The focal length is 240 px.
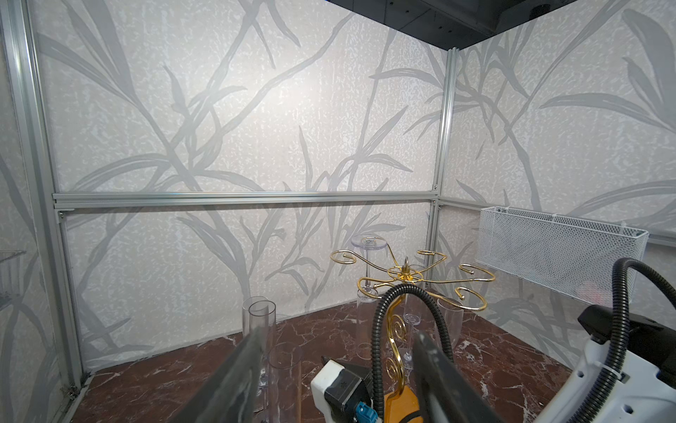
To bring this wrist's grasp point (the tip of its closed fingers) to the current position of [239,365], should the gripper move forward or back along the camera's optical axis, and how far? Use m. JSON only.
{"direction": "back", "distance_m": 0.019}

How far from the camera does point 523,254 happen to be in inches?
28.60

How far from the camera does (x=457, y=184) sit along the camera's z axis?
1.01 m

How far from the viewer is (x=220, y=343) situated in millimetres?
672

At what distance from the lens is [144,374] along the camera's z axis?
0.56 metres

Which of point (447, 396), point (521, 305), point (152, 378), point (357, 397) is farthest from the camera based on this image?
point (521, 305)

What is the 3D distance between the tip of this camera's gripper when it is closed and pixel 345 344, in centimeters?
67.6

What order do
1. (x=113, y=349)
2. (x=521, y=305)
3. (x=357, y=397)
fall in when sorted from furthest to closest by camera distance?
1. (x=521, y=305)
2. (x=113, y=349)
3. (x=357, y=397)

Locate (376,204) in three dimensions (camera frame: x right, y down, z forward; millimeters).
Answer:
(157, -21, 946)

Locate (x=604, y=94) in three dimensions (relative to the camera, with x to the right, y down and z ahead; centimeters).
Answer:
(70.9, -28.8, 62.6)

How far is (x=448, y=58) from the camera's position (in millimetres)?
985

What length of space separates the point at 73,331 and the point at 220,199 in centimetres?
42.3

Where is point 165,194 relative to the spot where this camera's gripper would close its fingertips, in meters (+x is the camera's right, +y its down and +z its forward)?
(-0.429, -0.089, 0.500)

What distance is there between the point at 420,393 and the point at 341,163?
2.587 ft

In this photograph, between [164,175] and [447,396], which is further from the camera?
[164,175]

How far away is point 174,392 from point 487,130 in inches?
46.98

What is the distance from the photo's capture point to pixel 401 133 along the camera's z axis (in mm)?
948

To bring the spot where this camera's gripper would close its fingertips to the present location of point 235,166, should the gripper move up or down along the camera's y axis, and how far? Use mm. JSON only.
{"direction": "up", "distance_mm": 168}

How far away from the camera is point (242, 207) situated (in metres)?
0.71

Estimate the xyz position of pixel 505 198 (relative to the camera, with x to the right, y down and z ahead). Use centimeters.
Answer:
(60.3, -3.9, 84.6)

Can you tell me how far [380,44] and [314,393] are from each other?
950 millimetres

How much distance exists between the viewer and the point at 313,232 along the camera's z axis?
32.94 inches

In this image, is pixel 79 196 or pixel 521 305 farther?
pixel 521 305

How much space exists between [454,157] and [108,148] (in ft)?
3.72

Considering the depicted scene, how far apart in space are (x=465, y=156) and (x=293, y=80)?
0.72 metres

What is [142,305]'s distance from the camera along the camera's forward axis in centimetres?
62.4

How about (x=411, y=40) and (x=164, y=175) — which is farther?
(x=411, y=40)
